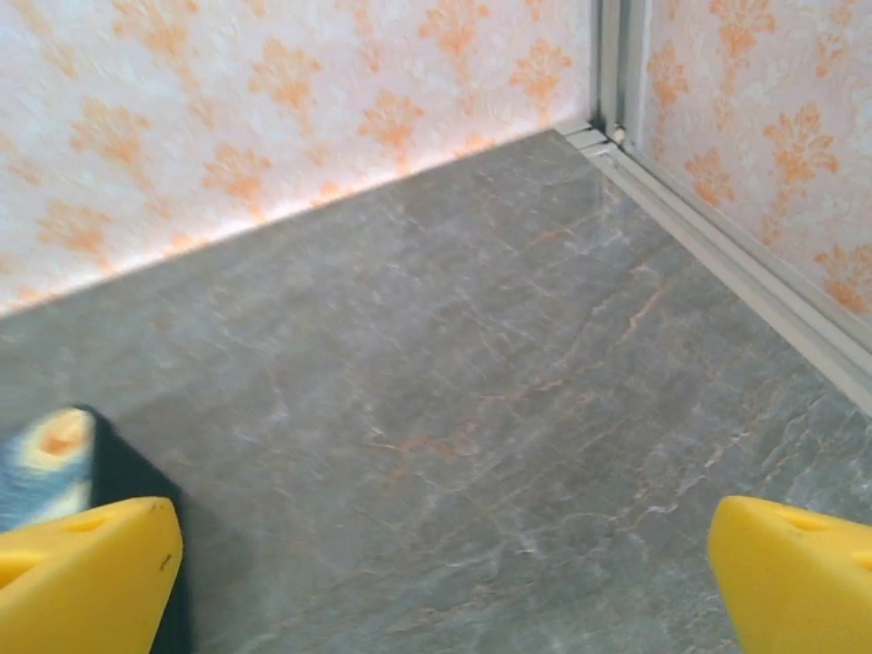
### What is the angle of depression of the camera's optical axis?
around 45 deg

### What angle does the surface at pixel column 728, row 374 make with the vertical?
around 90 deg

